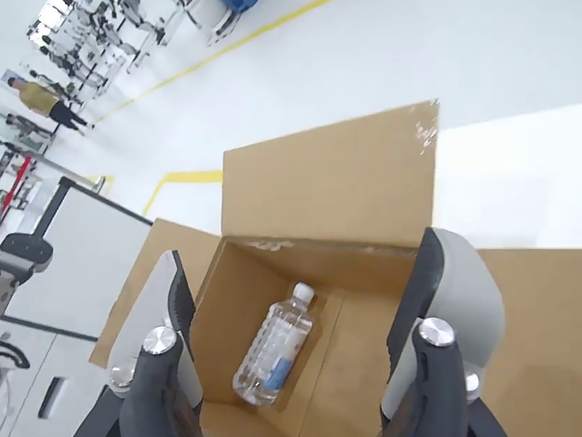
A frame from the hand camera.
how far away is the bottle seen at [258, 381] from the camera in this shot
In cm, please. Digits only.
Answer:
47.3
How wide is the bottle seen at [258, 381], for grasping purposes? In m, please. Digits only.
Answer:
0.061
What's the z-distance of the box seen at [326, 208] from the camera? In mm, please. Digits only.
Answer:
344
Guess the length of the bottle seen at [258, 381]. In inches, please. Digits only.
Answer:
6.9
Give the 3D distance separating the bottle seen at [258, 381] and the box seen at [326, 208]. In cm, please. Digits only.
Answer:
27.5
